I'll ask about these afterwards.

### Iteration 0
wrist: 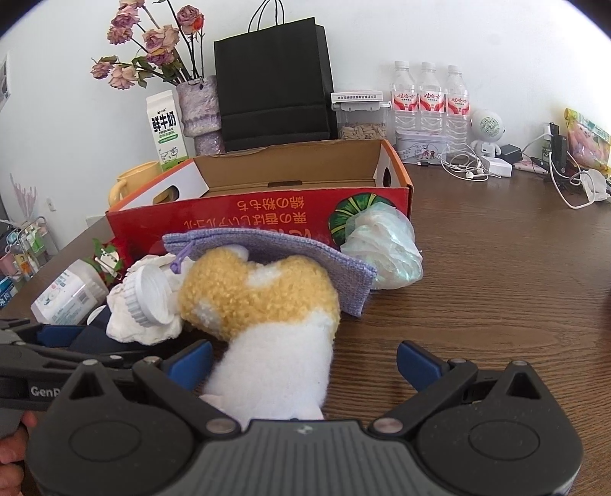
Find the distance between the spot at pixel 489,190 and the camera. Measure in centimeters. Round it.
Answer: Its depth is about 38 centimetres.

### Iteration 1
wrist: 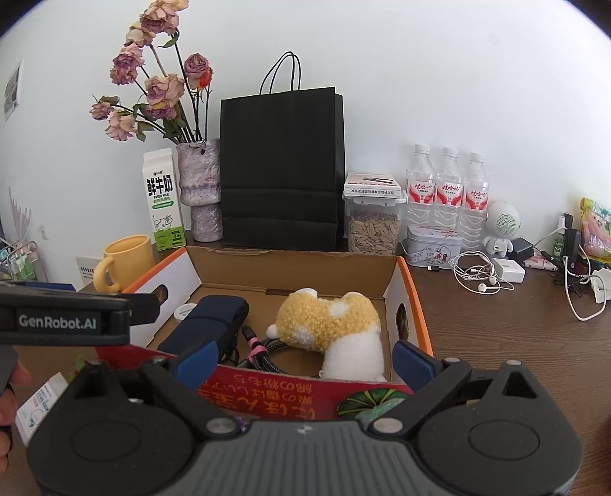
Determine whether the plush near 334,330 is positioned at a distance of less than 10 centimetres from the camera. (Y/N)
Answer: N.
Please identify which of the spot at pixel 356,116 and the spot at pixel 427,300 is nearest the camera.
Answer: The spot at pixel 427,300, by the look of it.
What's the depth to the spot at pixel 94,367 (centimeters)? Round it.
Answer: Close to 7 centimetres.
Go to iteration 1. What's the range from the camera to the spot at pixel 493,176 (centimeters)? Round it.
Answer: Somewhere near 50 centimetres.
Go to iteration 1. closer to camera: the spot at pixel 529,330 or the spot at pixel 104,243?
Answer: I'd say the spot at pixel 529,330.
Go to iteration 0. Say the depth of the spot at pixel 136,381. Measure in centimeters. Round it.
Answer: 7 centimetres.
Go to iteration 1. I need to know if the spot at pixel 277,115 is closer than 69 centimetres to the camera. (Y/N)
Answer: Y.
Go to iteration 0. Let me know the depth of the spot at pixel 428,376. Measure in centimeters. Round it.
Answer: The depth is 10 centimetres.
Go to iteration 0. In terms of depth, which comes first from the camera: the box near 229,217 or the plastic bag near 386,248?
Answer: The closer one is the plastic bag.
